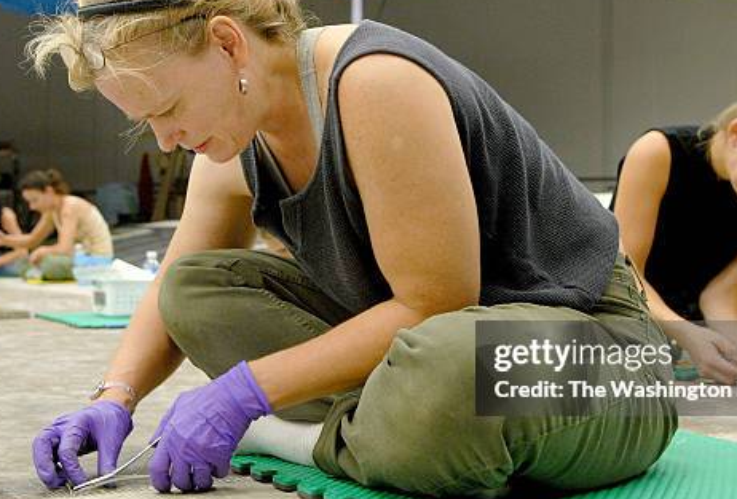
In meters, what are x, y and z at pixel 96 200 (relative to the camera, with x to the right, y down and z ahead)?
(-2.71, -0.49, 12.06)

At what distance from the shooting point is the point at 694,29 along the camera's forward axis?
10.1 metres

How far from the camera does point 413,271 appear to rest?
4.70 feet

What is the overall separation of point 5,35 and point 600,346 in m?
11.9

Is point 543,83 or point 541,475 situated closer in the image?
point 541,475

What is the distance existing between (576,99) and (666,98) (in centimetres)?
107

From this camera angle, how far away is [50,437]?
5.61 ft

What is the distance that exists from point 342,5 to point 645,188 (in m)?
10.7

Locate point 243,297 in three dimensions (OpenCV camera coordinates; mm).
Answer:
(-183, 70, 1771)

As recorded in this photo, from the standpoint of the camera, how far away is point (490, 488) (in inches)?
56.7

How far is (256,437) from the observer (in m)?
1.86

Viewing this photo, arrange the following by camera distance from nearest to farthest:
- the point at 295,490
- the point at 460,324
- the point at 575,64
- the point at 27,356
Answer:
the point at 460,324
the point at 295,490
the point at 27,356
the point at 575,64

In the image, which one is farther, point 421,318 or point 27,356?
point 27,356

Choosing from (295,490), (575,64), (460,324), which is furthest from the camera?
(575,64)

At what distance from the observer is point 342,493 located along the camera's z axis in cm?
158

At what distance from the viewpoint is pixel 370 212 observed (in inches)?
56.2

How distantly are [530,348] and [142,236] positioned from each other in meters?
8.16

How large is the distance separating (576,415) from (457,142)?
0.35 meters

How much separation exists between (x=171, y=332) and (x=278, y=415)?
21 cm

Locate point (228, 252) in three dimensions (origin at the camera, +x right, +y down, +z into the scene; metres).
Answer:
(-0.21, 0.00, 1.81)

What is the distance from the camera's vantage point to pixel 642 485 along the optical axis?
1.62m

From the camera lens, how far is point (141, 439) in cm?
215
